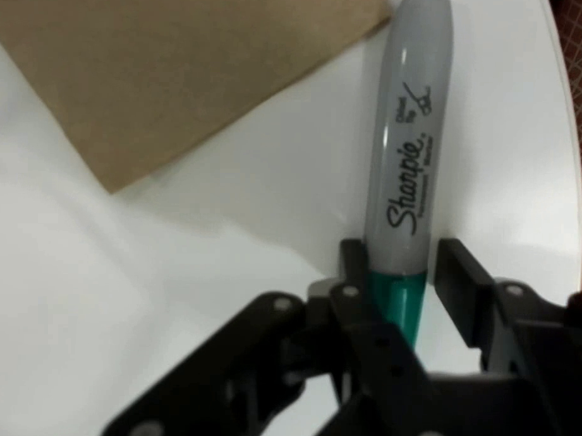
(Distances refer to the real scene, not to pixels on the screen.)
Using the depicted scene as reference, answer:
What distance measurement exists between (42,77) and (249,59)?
2.65 inches

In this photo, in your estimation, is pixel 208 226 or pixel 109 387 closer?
pixel 208 226

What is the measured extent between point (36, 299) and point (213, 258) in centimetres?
7.2

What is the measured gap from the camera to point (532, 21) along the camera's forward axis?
5.51 inches

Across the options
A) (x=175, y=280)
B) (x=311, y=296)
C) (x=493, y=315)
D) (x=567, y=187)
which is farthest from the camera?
(x=175, y=280)

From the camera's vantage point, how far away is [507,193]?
16.0 cm

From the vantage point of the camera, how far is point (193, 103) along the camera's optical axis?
15.4 cm

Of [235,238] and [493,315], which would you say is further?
[235,238]

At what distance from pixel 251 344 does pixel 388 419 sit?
4.0 cm

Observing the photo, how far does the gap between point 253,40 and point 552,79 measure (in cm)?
9.6

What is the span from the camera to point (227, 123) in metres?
0.156

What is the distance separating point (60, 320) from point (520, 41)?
19.4 centimetres

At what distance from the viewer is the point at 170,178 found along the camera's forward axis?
164mm

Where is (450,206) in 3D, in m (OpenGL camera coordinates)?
(0.057, 0.004, -0.163)

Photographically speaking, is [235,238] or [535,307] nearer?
[535,307]

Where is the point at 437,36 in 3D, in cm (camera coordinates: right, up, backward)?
(4.3, 5.3, -13.4)

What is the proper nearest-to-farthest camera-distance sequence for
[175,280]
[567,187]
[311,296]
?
[311,296] < [567,187] < [175,280]

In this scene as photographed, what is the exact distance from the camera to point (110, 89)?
0.153 m

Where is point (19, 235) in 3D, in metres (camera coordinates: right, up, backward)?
(-0.099, -0.006, -0.175)

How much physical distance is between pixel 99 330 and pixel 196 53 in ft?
0.378

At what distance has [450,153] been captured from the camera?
0.156 metres

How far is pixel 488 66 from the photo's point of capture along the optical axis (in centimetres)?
14.5

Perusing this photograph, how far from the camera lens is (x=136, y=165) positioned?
162 millimetres
